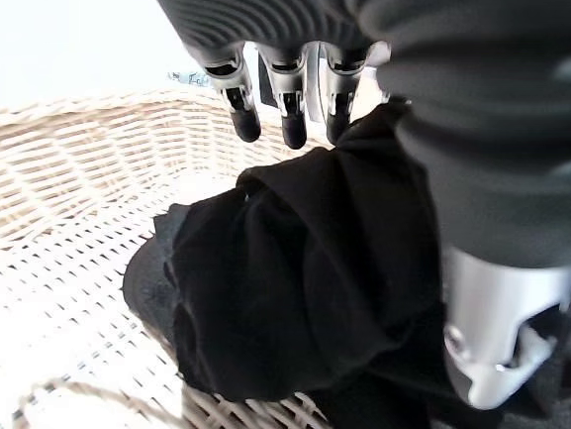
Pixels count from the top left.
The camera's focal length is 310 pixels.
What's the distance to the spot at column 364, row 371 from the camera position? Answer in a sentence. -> I'd say 10.7 cm.
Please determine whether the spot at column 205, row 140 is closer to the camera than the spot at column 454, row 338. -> No.
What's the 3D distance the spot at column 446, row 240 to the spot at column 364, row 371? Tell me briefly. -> Straight line: 6.6 cm.
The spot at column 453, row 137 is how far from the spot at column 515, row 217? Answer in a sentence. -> That's roughly 1.8 cm.
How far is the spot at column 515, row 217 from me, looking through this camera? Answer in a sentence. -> The camera is 5.2 cm from the spot at column 515, row 217.
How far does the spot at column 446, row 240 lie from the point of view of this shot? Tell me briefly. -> Looks like 6.4 cm.
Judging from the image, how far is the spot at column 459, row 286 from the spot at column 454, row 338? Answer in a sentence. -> I'd say 1.5 cm.
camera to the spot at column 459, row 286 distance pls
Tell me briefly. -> Maybe 6.6 cm.
